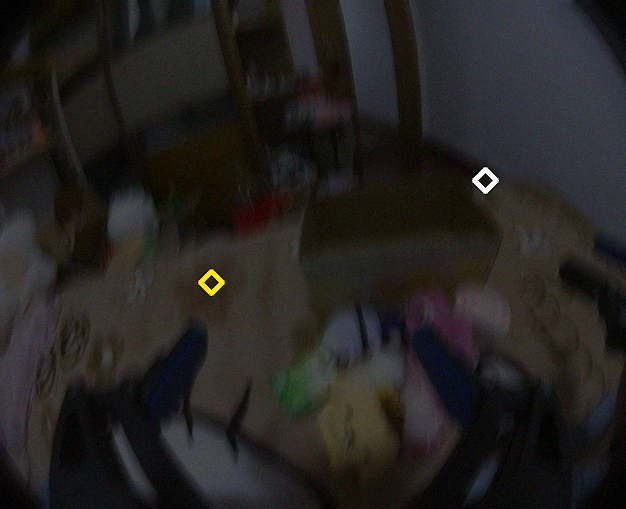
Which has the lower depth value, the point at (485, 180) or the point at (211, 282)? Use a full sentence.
Between the point at (485, 180) and the point at (211, 282), the one more in the foreground is the point at (211, 282).

